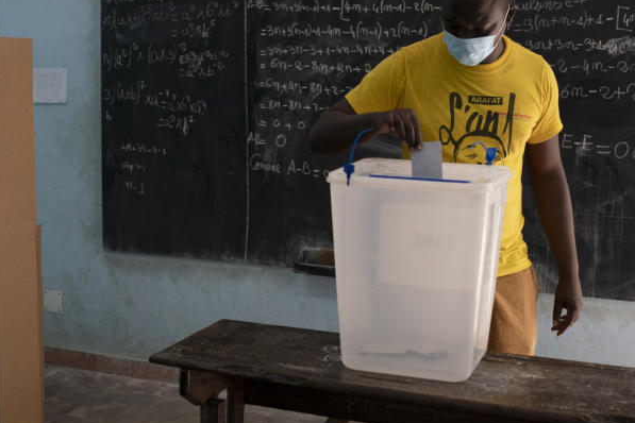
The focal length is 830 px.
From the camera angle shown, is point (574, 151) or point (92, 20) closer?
point (574, 151)

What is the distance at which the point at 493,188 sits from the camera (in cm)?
145

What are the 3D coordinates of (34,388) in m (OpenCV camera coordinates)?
(-0.97, 0.61, 2.86)

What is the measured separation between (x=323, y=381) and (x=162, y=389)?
2.22m

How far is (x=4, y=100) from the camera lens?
8.74 feet

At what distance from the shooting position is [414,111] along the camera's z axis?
5.64ft

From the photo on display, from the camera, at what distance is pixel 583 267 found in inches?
120

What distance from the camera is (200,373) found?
1725mm

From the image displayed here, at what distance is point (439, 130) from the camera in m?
1.83

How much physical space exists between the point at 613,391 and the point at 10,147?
200cm

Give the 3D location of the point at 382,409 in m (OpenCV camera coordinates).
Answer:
(0.13, 0.39, 1.64)

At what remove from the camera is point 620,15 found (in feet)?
9.51

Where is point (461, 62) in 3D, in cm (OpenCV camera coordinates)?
(31, -32, 180)

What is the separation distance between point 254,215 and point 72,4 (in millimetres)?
1255

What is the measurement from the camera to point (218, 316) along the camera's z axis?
12.0 ft

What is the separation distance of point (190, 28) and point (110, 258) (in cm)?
111

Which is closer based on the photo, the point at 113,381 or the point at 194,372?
the point at 194,372

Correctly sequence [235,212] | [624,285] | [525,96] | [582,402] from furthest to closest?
[235,212] → [624,285] → [525,96] → [582,402]

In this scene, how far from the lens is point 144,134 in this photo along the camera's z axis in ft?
12.0

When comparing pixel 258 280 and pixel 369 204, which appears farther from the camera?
pixel 258 280

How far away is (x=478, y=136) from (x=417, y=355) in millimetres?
531

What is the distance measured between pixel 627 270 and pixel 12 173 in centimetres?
215

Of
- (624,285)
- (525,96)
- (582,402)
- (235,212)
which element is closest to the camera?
(582,402)
